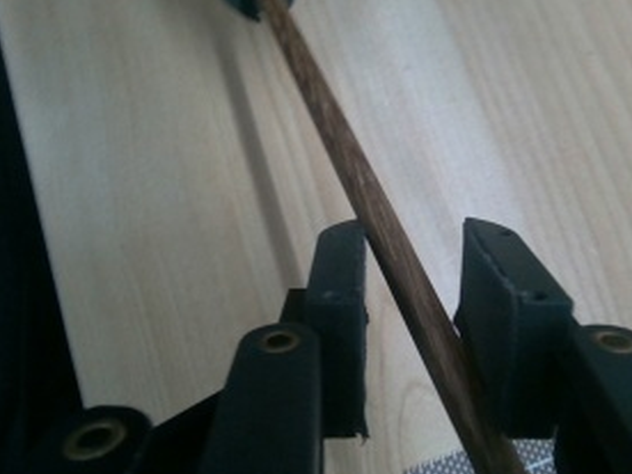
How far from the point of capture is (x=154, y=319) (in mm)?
164

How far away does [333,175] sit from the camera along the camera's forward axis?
172mm

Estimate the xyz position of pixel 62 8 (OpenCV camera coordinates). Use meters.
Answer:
(-0.089, -0.082, 0.186)

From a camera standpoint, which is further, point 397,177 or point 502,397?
point 397,177

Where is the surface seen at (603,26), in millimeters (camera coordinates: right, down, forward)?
(111, -82, 180)

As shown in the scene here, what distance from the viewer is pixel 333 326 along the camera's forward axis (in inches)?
2.97

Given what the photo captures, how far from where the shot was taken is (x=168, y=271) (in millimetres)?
167

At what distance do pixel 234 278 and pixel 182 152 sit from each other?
0.047 meters

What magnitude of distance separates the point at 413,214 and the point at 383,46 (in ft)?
0.209

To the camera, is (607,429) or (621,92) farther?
(621,92)

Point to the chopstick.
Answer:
(367,188)

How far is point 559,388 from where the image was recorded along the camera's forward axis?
7.1 centimetres

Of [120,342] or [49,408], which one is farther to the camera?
[49,408]

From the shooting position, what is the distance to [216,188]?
17.2 centimetres

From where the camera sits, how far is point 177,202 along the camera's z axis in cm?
17.1

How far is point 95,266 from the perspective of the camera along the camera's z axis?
16.8 cm

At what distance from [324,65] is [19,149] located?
0.123m

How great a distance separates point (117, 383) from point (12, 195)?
88mm
